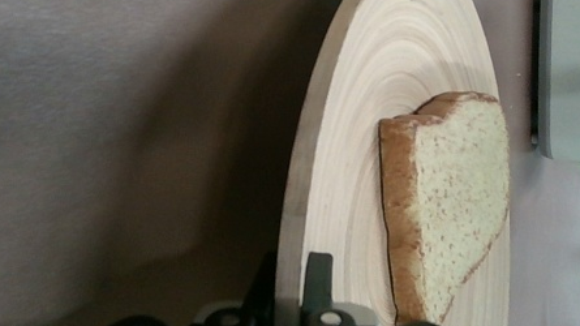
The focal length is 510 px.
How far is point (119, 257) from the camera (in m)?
0.15
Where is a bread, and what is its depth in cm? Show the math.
Pixel: (445, 170)
Opposite edges: (441, 96), (450, 304)
Apparent span = √((450 - 441)² + (304 - 96)²) = 208 px
Physical span ≈ 11.2 cm
Distance from the camera = focal length × physical span / apparent span = 510 × 11.2 / 208 = 27.5 cm
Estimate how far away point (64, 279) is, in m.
0.14
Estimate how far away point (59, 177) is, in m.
0.13
